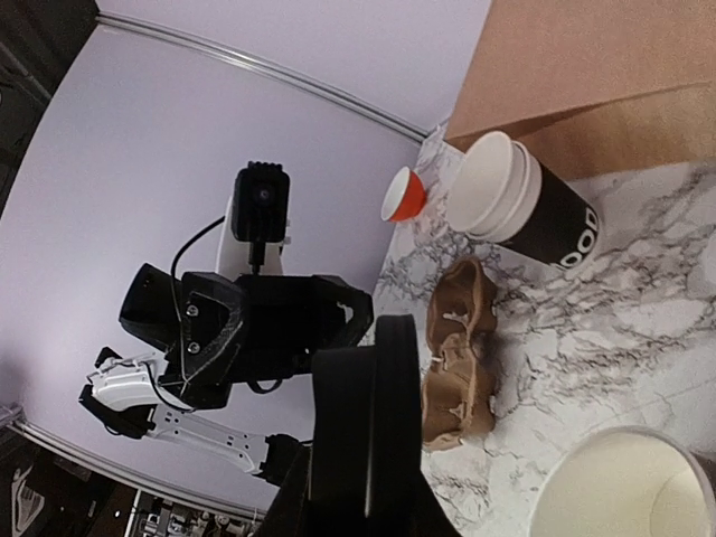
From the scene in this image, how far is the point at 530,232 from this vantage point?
10.50 inches

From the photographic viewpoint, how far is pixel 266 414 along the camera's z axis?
81.2 cm

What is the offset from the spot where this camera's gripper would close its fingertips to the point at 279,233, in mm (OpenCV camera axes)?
(-47, -73, 157)

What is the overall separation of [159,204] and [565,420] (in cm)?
83.6

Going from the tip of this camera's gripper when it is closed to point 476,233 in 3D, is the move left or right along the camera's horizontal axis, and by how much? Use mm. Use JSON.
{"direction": "right", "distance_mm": 93}

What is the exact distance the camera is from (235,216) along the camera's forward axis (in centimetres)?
24.8

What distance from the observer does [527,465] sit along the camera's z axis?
0.27m

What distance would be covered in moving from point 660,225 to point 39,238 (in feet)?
3.51

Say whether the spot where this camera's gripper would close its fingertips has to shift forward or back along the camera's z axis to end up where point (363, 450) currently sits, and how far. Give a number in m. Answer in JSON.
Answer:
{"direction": "back", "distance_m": 0.027}

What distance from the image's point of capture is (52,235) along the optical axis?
0.71 m

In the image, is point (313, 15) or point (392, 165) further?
point (392, 165)

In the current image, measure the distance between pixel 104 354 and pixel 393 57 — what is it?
0.73 metres

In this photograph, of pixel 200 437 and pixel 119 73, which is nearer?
pixel 200 437

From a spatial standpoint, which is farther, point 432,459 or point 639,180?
point 432,459

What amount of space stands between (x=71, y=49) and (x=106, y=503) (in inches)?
143.62

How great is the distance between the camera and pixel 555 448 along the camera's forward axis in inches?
9.90

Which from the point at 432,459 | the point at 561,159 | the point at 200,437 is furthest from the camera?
the point at 200,437

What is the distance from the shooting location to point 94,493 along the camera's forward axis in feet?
2.51

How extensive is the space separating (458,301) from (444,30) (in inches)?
18.17

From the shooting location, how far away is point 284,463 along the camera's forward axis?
0.57 meters

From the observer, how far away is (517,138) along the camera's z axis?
36.6 centimetres

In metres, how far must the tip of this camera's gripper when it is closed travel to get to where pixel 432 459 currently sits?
0.36

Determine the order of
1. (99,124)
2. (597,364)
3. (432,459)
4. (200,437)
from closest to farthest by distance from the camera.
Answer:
1. (597,364)
2. (432,459)
3. (200,437)
4. (99,124)

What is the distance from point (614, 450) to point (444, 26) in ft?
2.14

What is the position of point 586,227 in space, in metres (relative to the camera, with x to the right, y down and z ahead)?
(0.194, -0.031, 0.274)

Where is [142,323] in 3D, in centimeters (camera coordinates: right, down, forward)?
(-16.5, 4.7, 27.6)

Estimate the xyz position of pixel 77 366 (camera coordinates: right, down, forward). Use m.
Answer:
(-0.615, 0.230, 0.708)
